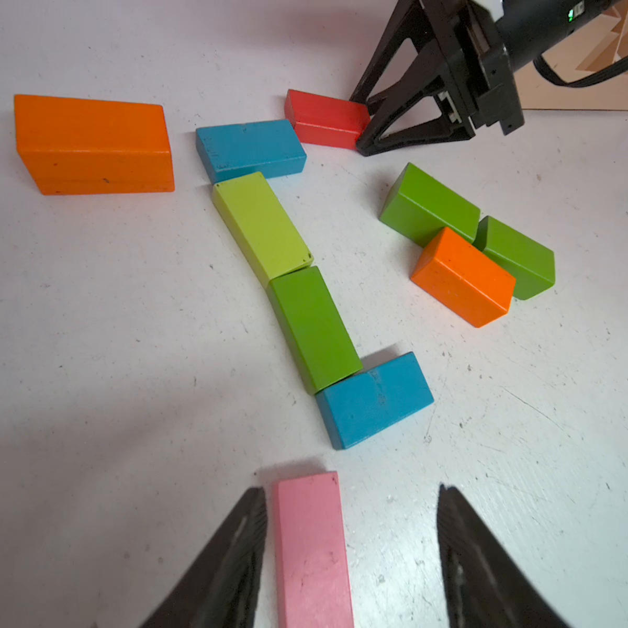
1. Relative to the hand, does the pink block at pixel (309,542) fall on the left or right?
left
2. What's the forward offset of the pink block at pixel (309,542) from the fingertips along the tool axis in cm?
2.9 centimeters
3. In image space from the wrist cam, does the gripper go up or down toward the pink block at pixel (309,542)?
down
